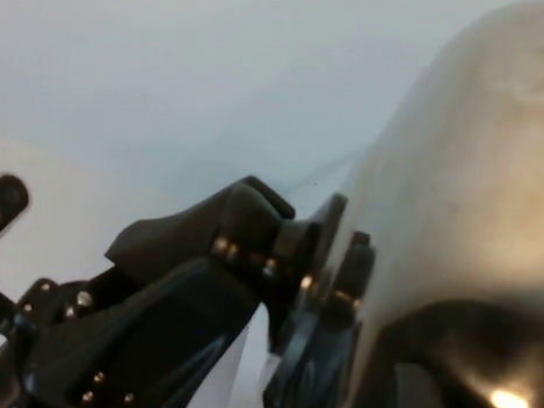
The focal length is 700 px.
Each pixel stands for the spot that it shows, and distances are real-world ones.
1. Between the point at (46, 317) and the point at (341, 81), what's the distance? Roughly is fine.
approx. 0.59 m
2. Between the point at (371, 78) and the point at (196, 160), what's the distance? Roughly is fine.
approx. 0.29 m
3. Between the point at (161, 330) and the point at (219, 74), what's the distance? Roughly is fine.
approx. 0.62 m
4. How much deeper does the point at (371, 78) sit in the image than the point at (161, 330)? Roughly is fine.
approx. 0.57 m
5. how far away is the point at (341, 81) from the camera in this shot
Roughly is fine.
approx. 0.80 m
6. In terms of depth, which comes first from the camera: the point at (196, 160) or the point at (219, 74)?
the point at (219, 74)
